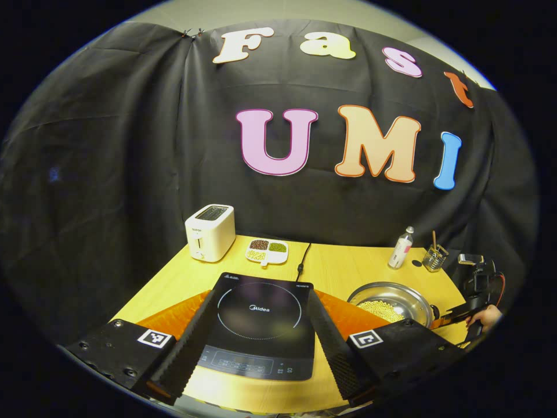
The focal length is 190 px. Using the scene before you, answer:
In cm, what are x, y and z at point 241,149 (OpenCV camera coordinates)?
(-14.5, -26.9, 69.1)

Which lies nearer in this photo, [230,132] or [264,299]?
[264,299]

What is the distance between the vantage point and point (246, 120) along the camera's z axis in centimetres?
64.0

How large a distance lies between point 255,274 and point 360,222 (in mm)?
476

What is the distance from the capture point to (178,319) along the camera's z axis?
0.278 feet

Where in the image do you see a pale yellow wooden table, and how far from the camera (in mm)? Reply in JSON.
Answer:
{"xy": [344, 270], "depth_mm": 605}

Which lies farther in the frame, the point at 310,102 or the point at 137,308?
the point at 310,102

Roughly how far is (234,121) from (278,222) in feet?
1.685

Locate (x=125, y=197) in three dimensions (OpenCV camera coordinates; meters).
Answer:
(-0.548, -0.053, 0.496)

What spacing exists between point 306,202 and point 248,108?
48.5 centimetres

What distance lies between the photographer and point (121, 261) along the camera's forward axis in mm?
476

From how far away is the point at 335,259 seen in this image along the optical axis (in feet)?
2.201

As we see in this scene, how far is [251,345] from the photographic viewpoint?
26.5cm

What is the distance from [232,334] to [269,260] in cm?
35.5

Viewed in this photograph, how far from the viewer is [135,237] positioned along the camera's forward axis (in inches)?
22.05

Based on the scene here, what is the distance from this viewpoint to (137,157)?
0.530 meters

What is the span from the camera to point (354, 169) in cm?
63.0

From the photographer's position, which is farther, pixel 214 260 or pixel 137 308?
pixel 214 260
